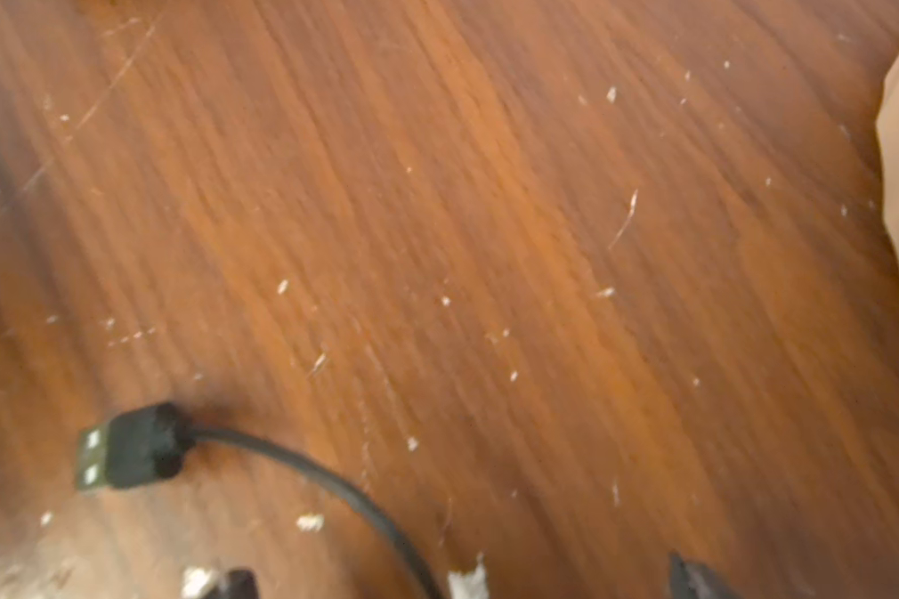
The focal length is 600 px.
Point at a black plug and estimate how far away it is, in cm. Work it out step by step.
Pixel: (135, 450)
Edges: (76, 463), (191, 434)
Apparent size = √((191 - 76)² + (463 - 434)²) = 119 px
Physical size ≈ 2.4 cm
Depth = focal length × physical size / apparent size = 600 × 2.4 / 119 = 12.1 cm
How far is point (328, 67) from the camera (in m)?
0.158
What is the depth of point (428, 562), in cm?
11.9
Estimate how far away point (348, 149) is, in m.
0.150
